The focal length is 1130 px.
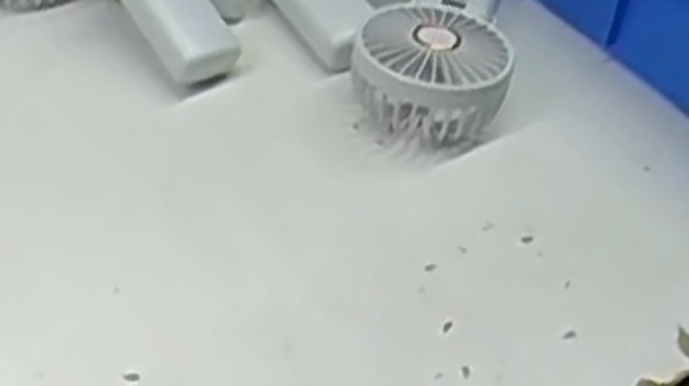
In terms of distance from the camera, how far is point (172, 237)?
577 millimetres

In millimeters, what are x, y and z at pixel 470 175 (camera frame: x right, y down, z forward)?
(70, -10, 628)

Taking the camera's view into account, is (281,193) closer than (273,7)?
Yes

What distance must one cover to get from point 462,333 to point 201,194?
16.2 centimetres

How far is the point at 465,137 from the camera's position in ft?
2.110

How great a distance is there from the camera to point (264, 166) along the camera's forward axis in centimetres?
62.7

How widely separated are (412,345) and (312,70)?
21.1 cm

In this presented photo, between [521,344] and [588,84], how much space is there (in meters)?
0.226

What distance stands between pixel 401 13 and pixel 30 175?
9.00 inches

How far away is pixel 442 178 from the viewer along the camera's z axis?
62.7 cm

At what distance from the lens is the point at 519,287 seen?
22.75 inches

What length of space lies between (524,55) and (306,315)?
0.789ft

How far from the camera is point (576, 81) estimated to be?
70.6 cm

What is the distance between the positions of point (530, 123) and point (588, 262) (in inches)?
4.31

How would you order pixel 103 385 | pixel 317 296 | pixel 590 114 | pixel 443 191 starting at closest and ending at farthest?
pixel 103 385, pixel 317 296, pixel 443 191, pixel 590 114

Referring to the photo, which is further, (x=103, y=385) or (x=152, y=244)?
(x=152, y=244)

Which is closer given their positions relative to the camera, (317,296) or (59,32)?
(317,296)

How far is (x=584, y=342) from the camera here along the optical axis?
546 mm

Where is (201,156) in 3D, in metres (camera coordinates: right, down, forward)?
(-0.079, -0.020, 0.626)

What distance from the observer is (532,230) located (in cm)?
60.3

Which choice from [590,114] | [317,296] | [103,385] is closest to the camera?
[103,385]

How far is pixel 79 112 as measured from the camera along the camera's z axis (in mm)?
671

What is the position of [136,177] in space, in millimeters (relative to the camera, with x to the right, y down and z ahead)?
(-112, -8, 611)
